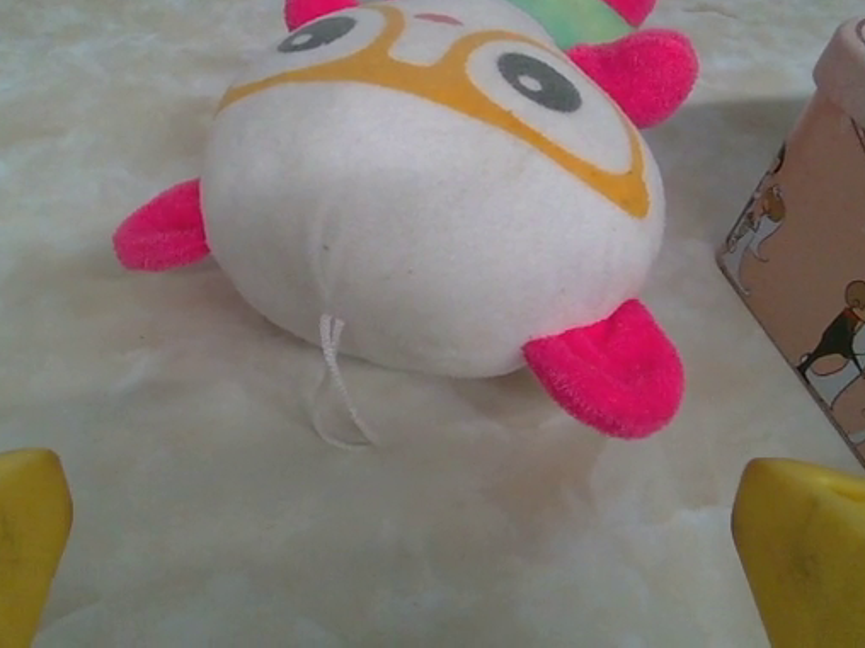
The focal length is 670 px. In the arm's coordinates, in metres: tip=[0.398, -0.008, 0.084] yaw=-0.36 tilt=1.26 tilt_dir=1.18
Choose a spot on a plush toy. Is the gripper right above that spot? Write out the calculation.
Plush toy: at (428, 193)
Spot straight below the gripper: (372, 641)
Gap right in the picture ≈ 0.006 m
Gap up in the picture ≈ 0.062 m
Picture right, in the arm's axes = (cos(yaw), sin(yaw)) = (cos(-0.36), sin(-0.36)) = (0.936, -0.352)
Picture up, in the arm's axes = (-sin(yaw), cos(yaw)) = (0.352, 0.936)
Move = gap right * picture right + gap up * picture up = 0.006 * (0.936, -0.352) + 0.062 * (0.352, 0.936) = (0.027, 0.056) m
Goal = tip + move = (0.398, -0.008) + (0.027, 0.056) = (0.425, 0.048) m
Length of the move = sqrt(0.027^2 + 0.056^2) = 0.062 m
Lined up (within 0.02 m)? 0.062 >= 0.02, so no
